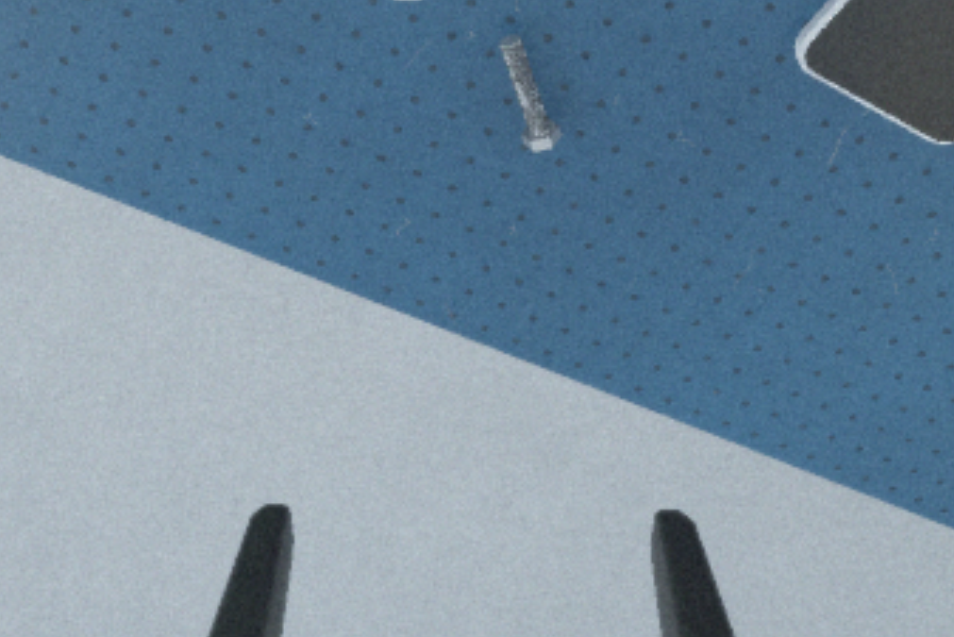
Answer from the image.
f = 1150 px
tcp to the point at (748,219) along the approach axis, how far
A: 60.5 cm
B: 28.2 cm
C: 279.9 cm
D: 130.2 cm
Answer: B
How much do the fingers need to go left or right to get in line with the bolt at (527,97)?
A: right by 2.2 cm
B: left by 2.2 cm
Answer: A
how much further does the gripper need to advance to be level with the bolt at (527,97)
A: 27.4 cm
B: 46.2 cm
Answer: A
